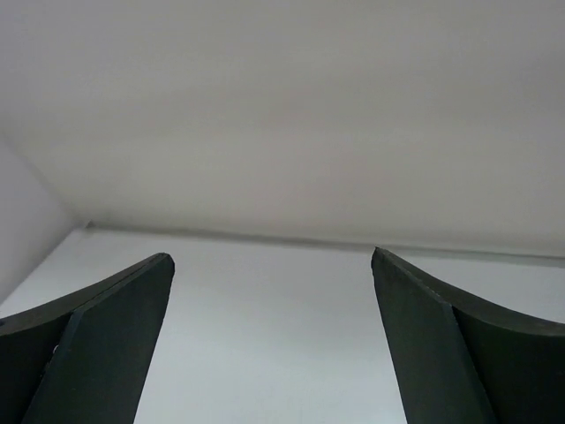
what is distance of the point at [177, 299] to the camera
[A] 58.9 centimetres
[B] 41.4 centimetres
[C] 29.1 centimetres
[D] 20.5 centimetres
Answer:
A
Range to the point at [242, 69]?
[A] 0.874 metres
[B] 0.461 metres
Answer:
B
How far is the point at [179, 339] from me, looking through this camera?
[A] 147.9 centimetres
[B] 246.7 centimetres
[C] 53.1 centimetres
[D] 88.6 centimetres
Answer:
C
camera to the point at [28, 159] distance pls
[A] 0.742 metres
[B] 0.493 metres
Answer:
A
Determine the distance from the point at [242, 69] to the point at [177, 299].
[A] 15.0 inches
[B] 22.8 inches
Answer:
A
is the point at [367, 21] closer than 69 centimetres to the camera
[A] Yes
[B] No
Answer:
A
